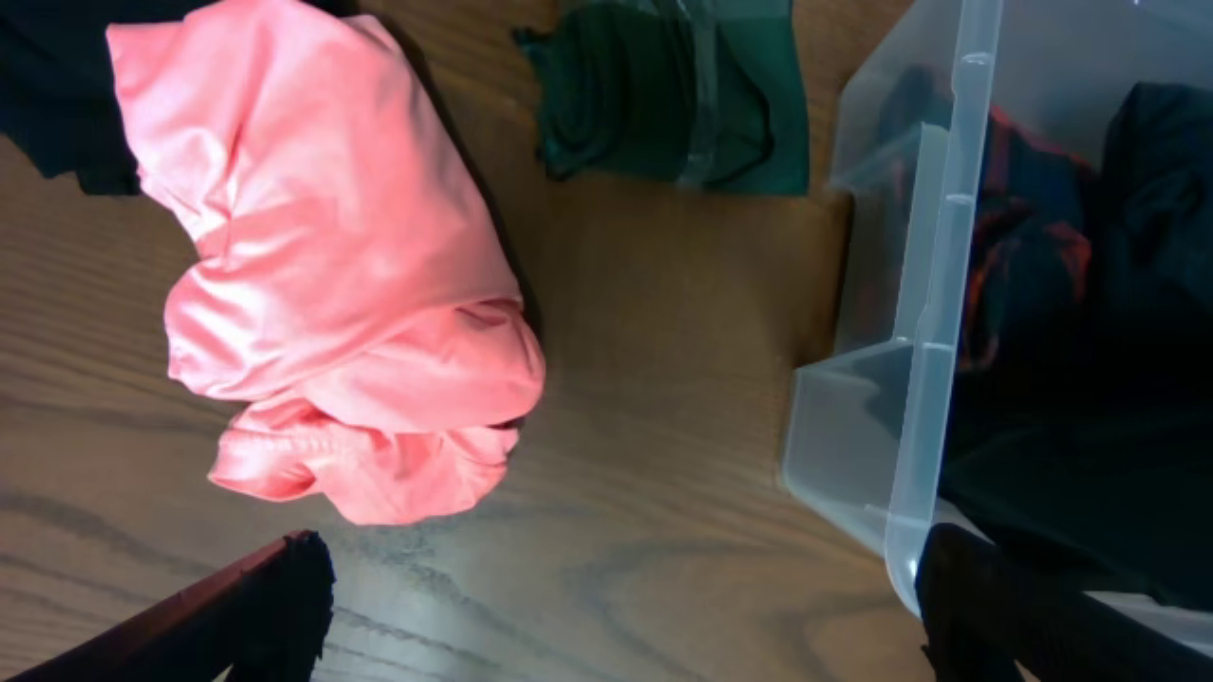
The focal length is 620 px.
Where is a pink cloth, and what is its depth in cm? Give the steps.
Position in the image: (342, 302)
Edges: (169, 294), (490, 223)
Apparent size = √((490 − 169)² + (294 − 223)²) = 329 px
Actual size ≈ 13.1 cm
Depth = focal length × actual size ÷ apparent size = 620 × 13.1 ÷ 329 = 24.7 cm
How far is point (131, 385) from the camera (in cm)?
27.7
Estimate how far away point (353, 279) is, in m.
0.248
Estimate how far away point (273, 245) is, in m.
0.243
